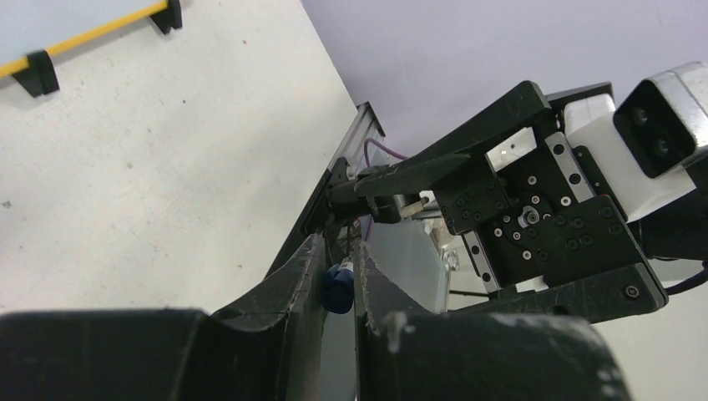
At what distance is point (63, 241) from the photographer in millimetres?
273

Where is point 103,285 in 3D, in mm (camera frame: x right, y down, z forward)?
(-201, 65, 290)

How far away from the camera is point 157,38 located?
38.0 centimetres

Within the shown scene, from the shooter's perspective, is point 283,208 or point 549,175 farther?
point 283,208

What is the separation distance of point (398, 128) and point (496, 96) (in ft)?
0.71

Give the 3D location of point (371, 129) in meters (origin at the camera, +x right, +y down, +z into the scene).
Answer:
(0.045, -0.168, 0.809)

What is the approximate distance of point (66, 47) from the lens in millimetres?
274

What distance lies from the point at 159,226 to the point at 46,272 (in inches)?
3.74

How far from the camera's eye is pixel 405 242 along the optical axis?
837 millimetres

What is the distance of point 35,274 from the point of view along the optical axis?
10.03 inches

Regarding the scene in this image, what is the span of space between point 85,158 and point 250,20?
1.076ft

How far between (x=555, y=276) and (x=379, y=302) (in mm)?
173

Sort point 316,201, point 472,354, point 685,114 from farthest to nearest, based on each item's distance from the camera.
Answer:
point 316,201
point 685,114
point 472,354

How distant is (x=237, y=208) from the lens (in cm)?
42.9

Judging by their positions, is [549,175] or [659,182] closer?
[659,182]

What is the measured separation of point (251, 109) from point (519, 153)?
363mm

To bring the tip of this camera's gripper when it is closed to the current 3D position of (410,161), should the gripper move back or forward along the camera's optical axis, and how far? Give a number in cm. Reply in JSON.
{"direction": "forward", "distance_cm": 6.9}

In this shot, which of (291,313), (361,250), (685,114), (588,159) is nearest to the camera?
(291,313)

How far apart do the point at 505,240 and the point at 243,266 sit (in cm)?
29.4

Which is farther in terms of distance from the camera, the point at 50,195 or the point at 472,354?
the point at 50,195

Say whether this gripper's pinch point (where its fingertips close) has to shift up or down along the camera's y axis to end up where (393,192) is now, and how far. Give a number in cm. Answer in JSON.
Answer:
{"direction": "up", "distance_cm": 2.5}

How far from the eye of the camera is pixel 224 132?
43.6 cm

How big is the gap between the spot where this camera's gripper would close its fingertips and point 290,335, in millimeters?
95

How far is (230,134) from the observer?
44.4 centimetres

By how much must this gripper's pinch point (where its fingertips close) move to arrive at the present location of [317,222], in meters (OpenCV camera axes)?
(-0.047, 0.010, 0.405)

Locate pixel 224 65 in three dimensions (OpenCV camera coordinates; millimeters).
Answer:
(-163, -178, 458)

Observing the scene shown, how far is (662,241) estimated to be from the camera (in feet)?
0.74
